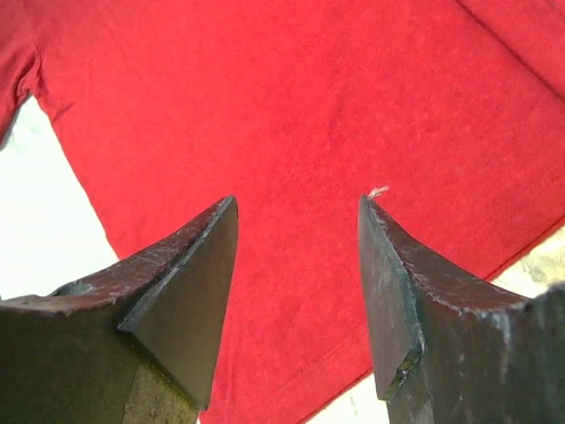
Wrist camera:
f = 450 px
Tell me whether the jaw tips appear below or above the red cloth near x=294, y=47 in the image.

Below.

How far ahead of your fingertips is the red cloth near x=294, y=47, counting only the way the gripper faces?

193 mm.

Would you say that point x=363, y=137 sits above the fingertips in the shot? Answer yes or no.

Yes.

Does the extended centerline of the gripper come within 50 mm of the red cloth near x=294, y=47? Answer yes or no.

No.

